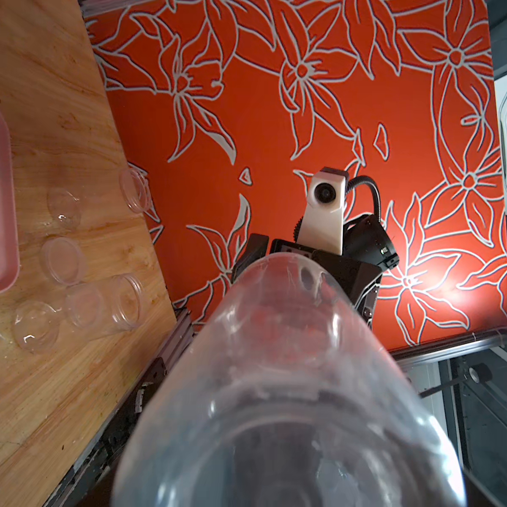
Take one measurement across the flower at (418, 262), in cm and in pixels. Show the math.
Physical size ≈ 34.3 cm
Endpoints: (411, 200), (425, 324)
Apparent size = √((425 − 411)² + (324 − 200)²) = 125 px
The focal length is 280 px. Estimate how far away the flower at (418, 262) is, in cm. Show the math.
Distance from the camera = focal length × physical size ÷ apparent size = 280 × 34.3 ÷ 125 = 76.8 cm
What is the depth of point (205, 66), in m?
0.697
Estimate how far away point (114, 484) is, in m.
0.081
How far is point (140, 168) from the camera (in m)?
0.739
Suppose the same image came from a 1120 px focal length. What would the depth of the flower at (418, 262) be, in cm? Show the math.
Distance from the camera = focal length × physical size ÷ apparent size = 1120 × 34.3 ÷ 125 = 307.3 cm
